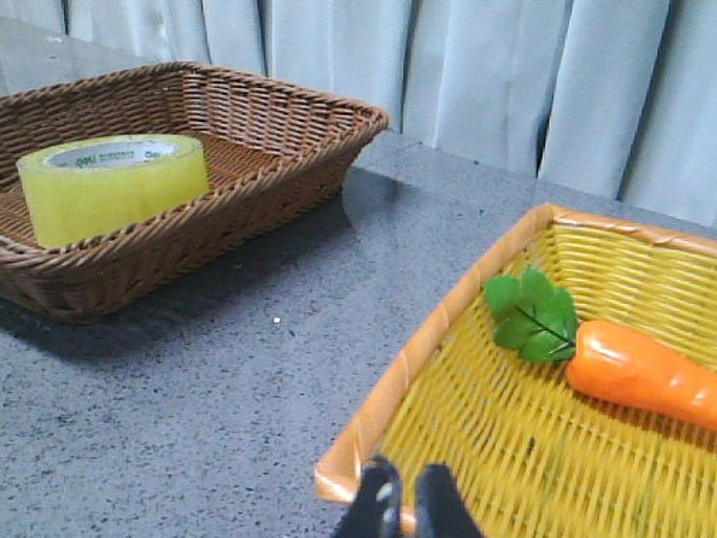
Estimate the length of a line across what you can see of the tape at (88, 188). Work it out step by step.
Actual span: about 10.6 cm
Opposite edges: (28, 203), (204, 158)
Apparent span = sqrt((204 - 28)^2 + (203 - 158)^2) = 182 px
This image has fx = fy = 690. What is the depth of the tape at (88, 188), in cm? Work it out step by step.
Distance = focal length * actual span / apparent span = 690 * 10.6 / 182 = 40.2 cm
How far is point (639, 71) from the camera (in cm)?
57.8
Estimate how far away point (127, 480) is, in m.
0.309
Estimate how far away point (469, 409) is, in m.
0.326
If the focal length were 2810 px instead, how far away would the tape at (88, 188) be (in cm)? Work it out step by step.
Distance = focal length * actual span / apparent span = 2810 * 10.6 / 182 = 163.7 cm
